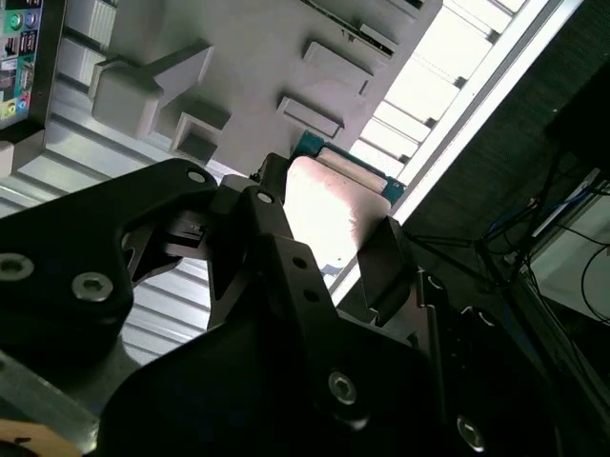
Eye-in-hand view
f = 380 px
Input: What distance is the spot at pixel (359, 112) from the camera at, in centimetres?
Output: Estimated at 32.4 cm.
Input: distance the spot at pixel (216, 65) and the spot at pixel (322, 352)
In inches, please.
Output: They're about 11.6 in apart.
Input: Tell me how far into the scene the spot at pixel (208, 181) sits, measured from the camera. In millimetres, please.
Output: It's 109 mm away.
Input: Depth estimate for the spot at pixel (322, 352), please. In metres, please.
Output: 0.068 m.
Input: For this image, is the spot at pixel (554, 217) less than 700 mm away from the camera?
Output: no
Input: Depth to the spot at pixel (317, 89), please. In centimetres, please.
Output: Maybe 31.6 cm.
